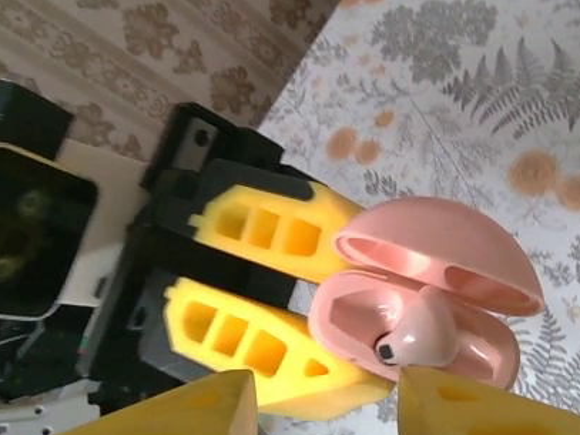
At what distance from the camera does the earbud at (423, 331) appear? 11.8 centimeters.
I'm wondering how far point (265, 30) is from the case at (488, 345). 68.3 centimeters.
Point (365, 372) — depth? 13.4 centimeters.
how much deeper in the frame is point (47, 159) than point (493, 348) 3.6 centimeters.
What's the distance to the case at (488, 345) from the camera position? 12.3 centimeters.
